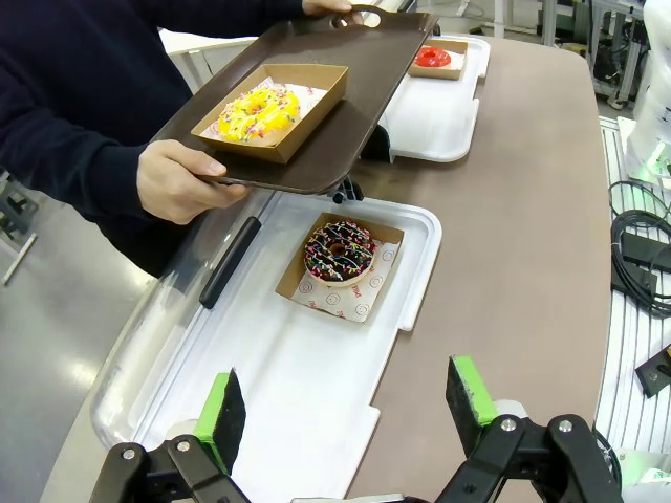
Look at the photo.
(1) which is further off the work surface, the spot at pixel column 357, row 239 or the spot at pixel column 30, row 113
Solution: spot at pixel column 30, row 113
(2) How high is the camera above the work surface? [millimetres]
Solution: 446
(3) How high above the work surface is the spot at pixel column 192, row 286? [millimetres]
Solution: 173
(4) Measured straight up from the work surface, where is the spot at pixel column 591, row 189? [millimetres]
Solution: 0
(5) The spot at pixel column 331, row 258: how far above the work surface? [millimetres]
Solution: 41
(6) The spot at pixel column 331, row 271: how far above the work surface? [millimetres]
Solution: 38
